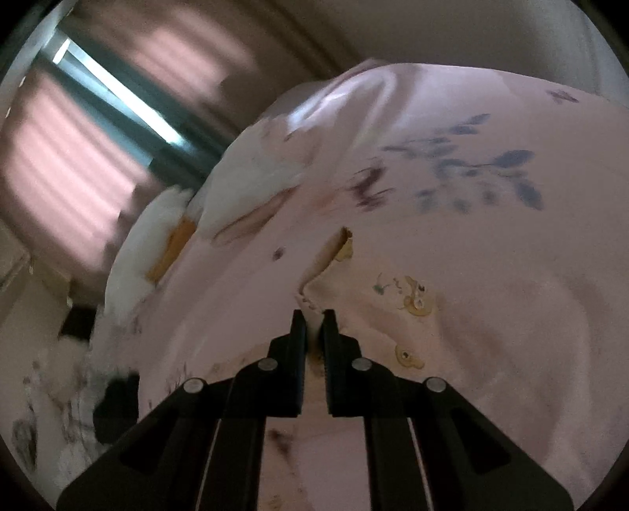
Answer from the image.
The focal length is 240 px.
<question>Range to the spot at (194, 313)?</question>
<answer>Somewhere near 50.7 centimetres.</answer>
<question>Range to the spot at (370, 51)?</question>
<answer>Somewhere near 89.0 centimetres.</answer>
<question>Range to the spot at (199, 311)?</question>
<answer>Somewhere near 48.9 centimetres.</answer>
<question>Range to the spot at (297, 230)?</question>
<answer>Somewhere near 39.2 centimetres.</answer>
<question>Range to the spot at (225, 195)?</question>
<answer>Somewhere near 44.5 centimetres.</answer>
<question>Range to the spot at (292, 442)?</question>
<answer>Somewhere near 18.7 centimetres.</answer>
